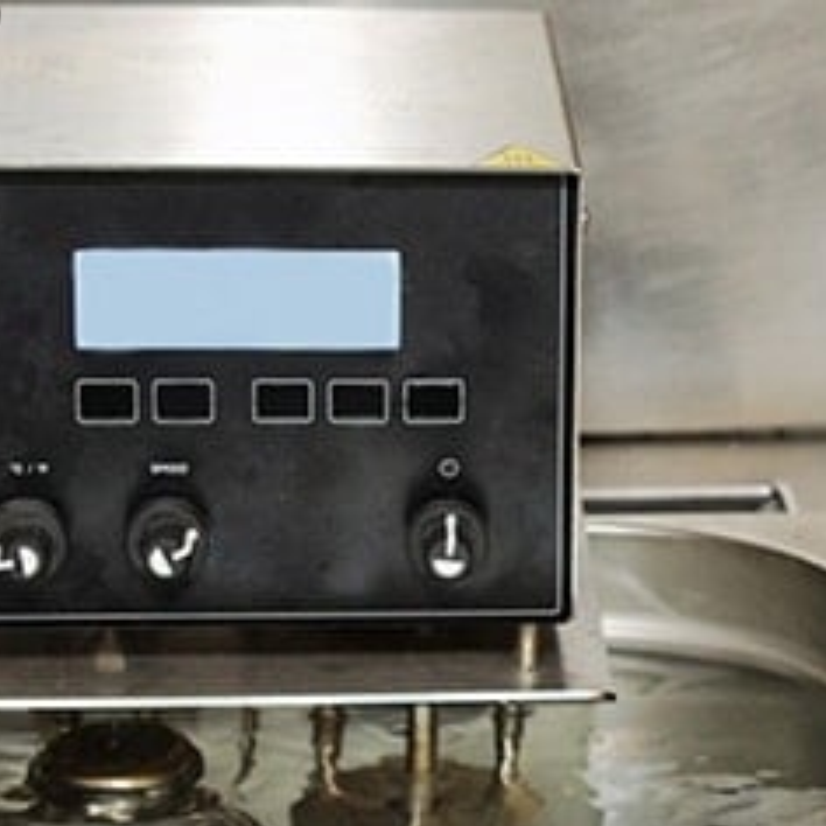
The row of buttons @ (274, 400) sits 113 cm from the camera.
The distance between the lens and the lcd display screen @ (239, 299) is 112 cm.
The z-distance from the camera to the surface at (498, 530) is 115 cm.
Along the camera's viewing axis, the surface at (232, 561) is 115 cm out.
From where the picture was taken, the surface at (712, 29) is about 134 cm away.
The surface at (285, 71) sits 119 cm from the camera.
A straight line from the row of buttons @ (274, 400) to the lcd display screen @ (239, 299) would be 3 cm long.
